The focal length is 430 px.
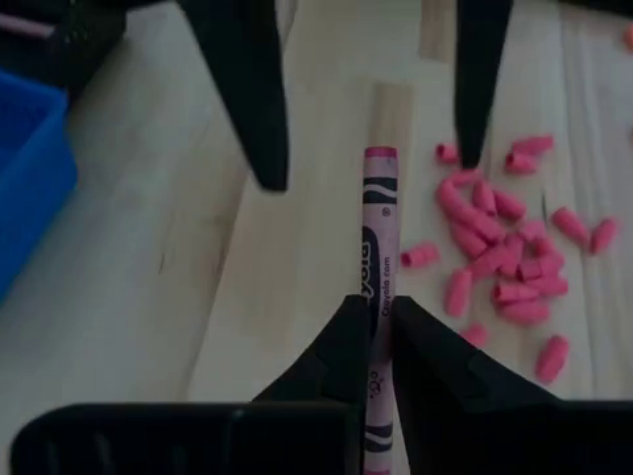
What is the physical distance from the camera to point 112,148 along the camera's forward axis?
253mm

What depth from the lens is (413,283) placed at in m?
0.234

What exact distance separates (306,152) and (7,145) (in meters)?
0.162

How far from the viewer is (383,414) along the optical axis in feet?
0.343

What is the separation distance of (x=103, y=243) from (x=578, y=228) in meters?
0.271

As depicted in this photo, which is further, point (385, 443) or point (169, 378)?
point (169, 378)

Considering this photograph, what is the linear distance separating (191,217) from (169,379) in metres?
0.085

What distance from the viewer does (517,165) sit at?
26.4cm

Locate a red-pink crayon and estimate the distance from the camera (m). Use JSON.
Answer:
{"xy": [375, 238], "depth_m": 0.106}

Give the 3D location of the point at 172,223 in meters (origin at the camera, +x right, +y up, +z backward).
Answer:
(-0.078, 0.007, -0.237)

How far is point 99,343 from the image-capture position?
0.684 feet

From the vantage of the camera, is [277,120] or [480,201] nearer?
[277,120]

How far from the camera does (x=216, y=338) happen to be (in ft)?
0.702

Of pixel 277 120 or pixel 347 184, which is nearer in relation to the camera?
pixel 277 120

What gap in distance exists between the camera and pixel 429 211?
0.253 meters

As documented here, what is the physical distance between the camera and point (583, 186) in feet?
0.890

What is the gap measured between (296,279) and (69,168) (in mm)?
128

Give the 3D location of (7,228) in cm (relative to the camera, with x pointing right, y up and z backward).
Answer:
(-13.2, 0.4, -19.0)
